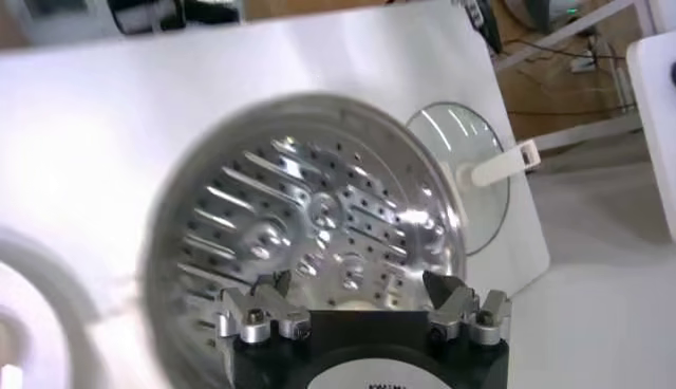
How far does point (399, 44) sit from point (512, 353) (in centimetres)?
55.0

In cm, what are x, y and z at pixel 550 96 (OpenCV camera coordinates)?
(113.4, -53.8, 186.4)

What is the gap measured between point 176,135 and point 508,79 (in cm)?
174.1

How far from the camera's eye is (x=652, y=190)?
0.960m

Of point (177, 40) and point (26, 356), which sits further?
point (177, 40)

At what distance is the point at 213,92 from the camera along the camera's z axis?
48.0 centimetres

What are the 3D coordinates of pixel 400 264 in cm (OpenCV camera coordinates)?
(7.1, 8.3, 41.8)

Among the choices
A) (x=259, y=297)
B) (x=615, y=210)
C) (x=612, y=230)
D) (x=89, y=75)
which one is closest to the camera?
(x=259, y=297)

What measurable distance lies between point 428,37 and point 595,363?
23.15 inches

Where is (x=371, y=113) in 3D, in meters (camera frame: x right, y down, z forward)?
(0.028, -0.079, 0.332)

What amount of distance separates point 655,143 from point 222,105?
70.7cm

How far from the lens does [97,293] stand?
402 mm

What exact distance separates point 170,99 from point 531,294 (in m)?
0.711

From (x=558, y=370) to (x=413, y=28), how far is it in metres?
0.601

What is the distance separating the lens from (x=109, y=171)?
0.417 meters

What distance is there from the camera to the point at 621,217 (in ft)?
2.814

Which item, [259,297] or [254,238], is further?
[254,238]

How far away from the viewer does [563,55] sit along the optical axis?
6.345ft

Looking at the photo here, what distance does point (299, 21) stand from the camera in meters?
0.548

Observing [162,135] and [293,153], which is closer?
[293,153]

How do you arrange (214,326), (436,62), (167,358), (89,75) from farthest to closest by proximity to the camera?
(436,62)
(89,75)
(214,326)
(167,358)

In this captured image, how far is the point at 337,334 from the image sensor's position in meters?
0.150

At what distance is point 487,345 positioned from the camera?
146mm
